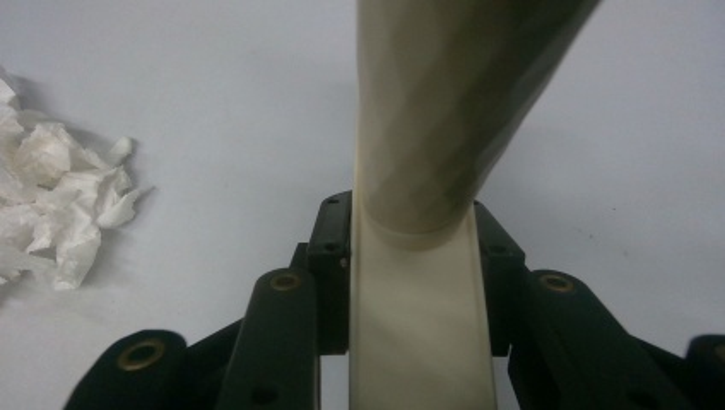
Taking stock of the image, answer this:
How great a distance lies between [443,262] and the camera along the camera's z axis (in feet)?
0.26

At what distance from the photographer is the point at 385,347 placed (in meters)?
0.07

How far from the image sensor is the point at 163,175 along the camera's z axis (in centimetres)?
19.4

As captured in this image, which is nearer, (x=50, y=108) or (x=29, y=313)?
(x=29, y=313)

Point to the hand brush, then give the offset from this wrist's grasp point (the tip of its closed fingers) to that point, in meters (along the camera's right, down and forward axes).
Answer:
[423, 325], offset (0.003, 0.017, -0.040)

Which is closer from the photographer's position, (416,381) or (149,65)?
(416,381)

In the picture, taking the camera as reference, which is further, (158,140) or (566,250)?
(158,140)

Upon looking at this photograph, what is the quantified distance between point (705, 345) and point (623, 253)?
4.58 inches

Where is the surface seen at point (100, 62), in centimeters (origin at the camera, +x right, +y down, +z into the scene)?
(-16.6, -9.0, 23.4)

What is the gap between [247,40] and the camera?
23.3 centimetres

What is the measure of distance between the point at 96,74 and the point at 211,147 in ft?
0.34

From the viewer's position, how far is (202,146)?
7.90 inches

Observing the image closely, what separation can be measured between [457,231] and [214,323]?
4.88 inches

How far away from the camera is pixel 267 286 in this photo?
73 millimetres

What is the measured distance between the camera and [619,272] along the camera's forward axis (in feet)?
0.52

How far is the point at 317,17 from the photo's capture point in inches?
9.33

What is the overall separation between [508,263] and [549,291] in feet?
0.04

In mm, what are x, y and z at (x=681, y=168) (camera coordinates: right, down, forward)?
(152, -17, 176)
